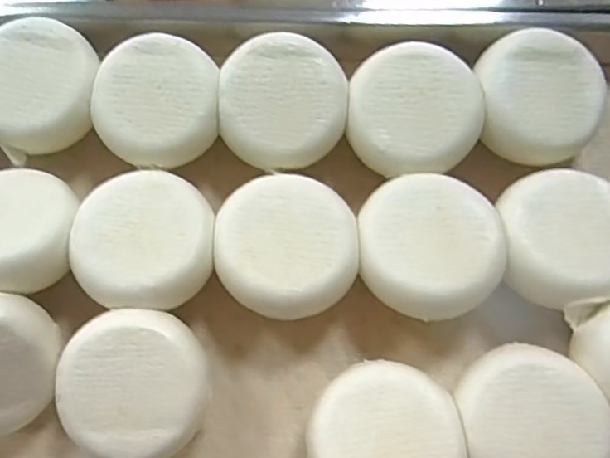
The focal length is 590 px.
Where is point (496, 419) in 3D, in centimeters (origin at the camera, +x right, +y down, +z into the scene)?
(12.0, 11.9, 37.9)

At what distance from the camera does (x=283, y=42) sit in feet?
1.472

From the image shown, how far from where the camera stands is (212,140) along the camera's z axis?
454 mm

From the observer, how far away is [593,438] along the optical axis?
370mm

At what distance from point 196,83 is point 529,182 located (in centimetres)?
25.3

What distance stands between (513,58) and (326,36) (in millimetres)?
154

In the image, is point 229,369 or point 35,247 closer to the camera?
point 35,247

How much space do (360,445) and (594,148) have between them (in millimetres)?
311

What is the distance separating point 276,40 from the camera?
449 mm

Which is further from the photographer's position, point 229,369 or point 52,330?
point 229,369

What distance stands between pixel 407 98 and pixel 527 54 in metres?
0.096

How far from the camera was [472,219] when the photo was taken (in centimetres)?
42.0

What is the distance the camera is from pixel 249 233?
413 mm

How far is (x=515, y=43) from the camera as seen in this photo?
0.451 metres

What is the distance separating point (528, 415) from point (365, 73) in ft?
0.862

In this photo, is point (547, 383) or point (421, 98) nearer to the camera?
point (547, 383)

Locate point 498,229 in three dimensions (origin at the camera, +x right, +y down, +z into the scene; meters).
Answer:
(0.134, 0.000, 0.419)

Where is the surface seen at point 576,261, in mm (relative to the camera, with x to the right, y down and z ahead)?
(180, 22, 404)

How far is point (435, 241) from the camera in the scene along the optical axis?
0.415 metres

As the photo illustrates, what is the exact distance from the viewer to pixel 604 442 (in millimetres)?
371

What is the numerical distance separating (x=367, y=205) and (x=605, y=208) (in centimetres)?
16.4
